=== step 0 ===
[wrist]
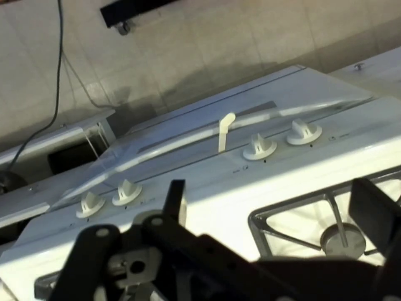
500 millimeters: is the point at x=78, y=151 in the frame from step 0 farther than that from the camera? yes
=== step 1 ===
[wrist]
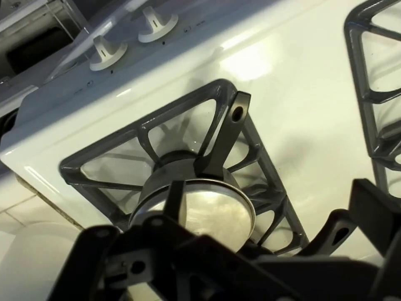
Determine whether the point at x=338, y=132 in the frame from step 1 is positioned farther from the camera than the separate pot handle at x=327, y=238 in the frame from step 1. yes
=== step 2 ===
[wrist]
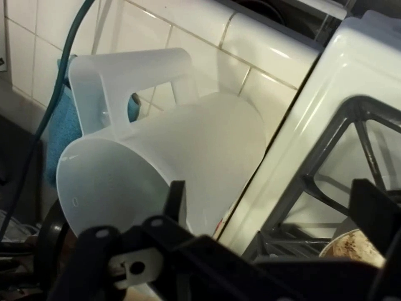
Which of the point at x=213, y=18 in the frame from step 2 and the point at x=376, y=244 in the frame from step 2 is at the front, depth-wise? the point at x=376, y=244 in the frame from step 2
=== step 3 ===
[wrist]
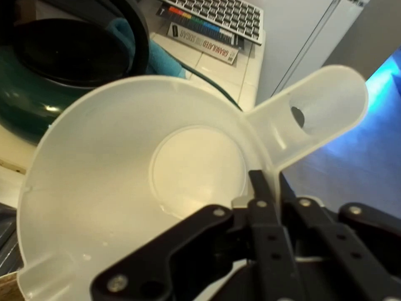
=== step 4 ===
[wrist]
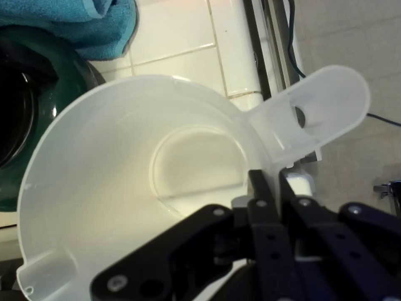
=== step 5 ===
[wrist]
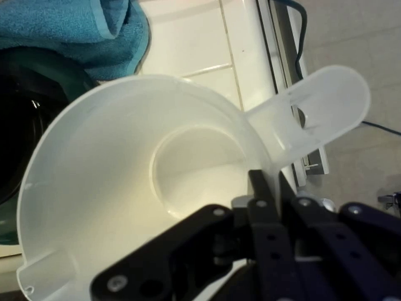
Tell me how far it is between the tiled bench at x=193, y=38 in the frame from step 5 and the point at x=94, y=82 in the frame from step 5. around 127 millimeters
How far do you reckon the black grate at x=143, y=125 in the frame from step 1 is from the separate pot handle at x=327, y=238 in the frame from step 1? around 261 millimeters
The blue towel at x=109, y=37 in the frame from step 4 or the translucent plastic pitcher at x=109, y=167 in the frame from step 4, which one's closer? the translucent plastic pitcher
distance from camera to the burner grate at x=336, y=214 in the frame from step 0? around 446 millimeters
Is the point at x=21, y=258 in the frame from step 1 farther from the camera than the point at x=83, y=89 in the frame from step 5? yes
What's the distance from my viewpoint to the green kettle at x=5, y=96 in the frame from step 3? around 363 millimeters
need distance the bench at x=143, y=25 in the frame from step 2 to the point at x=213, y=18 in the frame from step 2 around 99 millimeters
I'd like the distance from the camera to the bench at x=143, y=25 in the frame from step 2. around 394 millimeters
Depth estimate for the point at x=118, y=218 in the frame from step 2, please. around 311 millimeters
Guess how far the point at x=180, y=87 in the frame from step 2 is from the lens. around 292 millimeters
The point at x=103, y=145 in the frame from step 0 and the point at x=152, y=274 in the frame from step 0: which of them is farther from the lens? the point at x=103, y=145 in the frame from step 0
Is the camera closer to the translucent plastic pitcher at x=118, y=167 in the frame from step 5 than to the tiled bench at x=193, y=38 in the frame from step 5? yes
